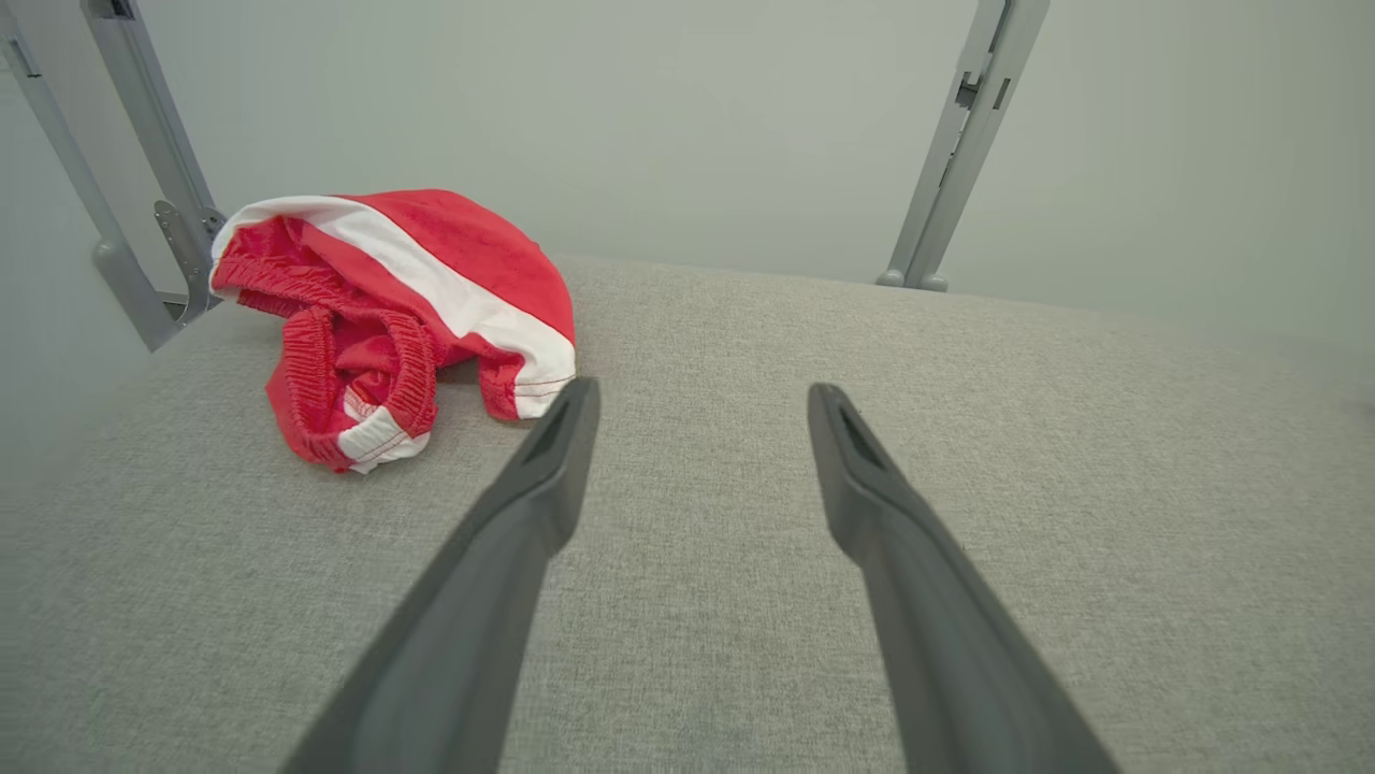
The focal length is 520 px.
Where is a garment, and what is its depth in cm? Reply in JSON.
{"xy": [408, 283], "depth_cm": 28.1}
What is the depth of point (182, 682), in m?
0.161
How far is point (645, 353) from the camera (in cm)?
31.2
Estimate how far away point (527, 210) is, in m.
0.686
